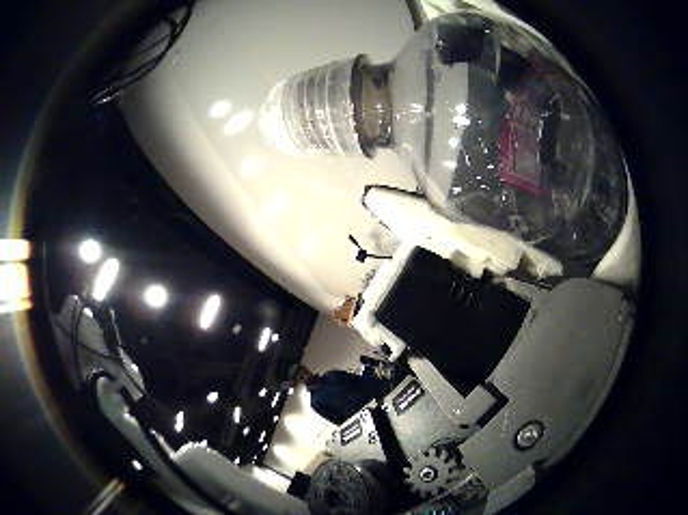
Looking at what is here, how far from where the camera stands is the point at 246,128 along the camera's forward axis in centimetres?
70.7

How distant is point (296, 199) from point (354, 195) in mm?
466

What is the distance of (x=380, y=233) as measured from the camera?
1181 millimetres

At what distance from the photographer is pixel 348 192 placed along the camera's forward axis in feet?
3.145

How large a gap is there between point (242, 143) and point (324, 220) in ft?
2.697

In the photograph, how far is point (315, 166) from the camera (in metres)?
0.863

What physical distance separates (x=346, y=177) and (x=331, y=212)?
33.6cm

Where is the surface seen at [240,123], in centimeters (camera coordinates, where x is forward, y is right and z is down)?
(68.0, -61.2, -79.5)

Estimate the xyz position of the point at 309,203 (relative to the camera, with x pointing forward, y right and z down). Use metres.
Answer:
(1.155, -0.252, -0.395)

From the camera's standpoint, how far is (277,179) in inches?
40.83

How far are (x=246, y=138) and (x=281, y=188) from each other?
1.401 ft

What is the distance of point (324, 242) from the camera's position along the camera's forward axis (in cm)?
154.2

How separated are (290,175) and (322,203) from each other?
291 millimetres

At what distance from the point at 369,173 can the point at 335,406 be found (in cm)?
180.1

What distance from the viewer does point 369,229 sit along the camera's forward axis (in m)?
1.183

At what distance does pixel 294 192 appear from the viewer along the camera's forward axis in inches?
43.52

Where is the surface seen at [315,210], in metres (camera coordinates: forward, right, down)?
(1.193, -0.209, -0.356)

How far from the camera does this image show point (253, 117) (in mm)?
637
